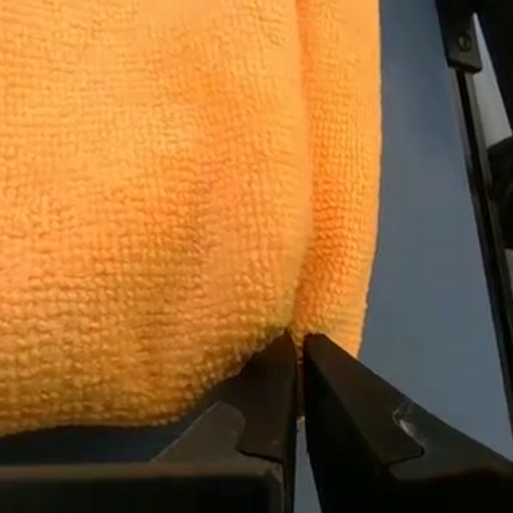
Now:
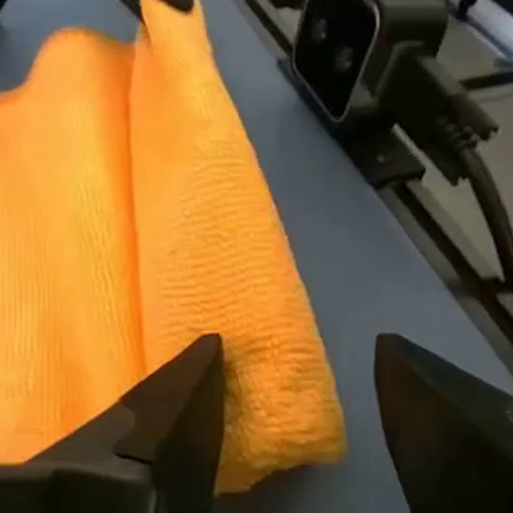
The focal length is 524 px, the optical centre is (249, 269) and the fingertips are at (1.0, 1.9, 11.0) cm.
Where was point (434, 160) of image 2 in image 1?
[496, 65]
